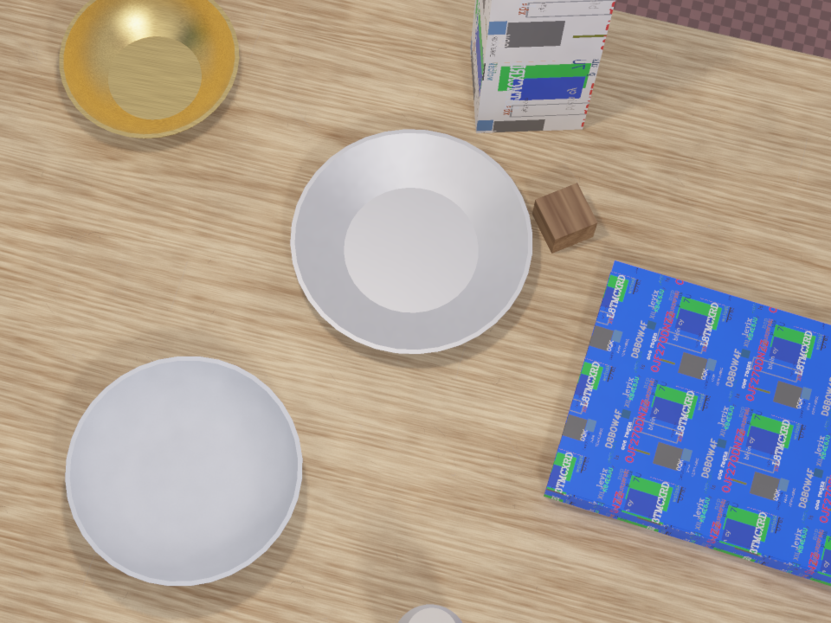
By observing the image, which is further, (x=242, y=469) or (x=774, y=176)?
(x=774, y=176)

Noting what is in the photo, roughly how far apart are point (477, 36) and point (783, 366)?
307 mm

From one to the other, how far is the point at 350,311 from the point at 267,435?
10.4 centimetres

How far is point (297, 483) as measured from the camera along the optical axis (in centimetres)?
109.3

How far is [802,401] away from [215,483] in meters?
0.40

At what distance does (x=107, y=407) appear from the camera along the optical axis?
111.7 cm

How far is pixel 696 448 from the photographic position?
3.667 feet

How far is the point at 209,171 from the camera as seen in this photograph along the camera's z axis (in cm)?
120.4

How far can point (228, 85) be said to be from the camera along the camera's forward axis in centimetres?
118.8

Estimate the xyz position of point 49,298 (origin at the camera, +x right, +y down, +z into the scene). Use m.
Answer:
(-0.253, -0.009, 1.170)

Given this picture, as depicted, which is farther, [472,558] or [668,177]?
[668,177]

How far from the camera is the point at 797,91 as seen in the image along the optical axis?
123.4 centimetres

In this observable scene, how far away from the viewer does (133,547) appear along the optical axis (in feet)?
3.61

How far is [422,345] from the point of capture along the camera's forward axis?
1141mm

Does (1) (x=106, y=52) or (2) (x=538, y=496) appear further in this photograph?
(1) (x=106, y=52)

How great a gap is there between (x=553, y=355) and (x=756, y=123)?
234mm

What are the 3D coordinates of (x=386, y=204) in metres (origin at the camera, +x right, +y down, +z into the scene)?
(-0.020, -0.075, 1.194)

